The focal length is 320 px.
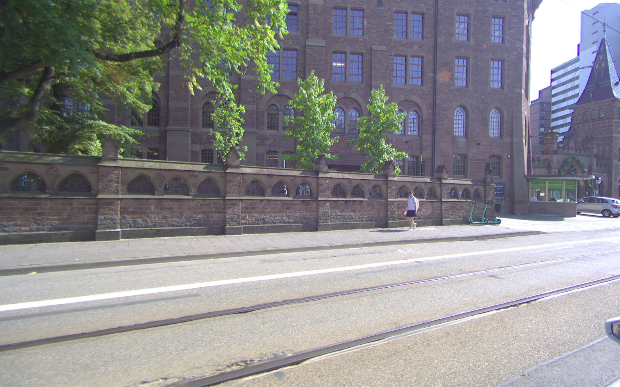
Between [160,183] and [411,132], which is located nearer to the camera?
[160,183]

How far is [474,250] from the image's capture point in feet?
28.6

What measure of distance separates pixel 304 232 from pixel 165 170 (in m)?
4.83

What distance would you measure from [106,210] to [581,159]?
42637mm

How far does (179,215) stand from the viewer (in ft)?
32.2

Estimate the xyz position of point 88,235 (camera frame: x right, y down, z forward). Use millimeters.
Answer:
(-6104, 1045, 8671)

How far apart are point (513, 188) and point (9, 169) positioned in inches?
1173

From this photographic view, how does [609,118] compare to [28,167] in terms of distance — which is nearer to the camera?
[28,167]

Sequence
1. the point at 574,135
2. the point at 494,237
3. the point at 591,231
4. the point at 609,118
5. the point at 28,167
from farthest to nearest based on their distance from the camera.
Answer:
the point at 574,135
the point at 609,118
the point at 591,231
the point at 494,237
the point at 28,167

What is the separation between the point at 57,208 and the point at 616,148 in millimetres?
49553

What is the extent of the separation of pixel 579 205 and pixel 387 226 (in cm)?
2607

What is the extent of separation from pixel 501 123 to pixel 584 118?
64.9 ft

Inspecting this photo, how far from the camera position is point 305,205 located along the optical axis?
1199cm

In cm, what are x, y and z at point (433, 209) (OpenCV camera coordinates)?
(594, 65, 1554)

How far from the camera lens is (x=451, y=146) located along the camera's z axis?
25.7 metres

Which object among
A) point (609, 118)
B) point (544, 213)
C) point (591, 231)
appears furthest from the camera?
point (609, 118)

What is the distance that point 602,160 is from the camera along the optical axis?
35.6 meters

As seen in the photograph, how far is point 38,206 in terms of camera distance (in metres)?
8.17

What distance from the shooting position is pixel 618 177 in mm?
36001

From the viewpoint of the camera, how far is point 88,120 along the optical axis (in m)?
14.4

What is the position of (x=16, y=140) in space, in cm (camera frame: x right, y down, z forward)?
(-1983, -356, 2129)

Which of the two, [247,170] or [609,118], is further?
[609,118]

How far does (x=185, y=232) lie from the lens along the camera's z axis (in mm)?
9850
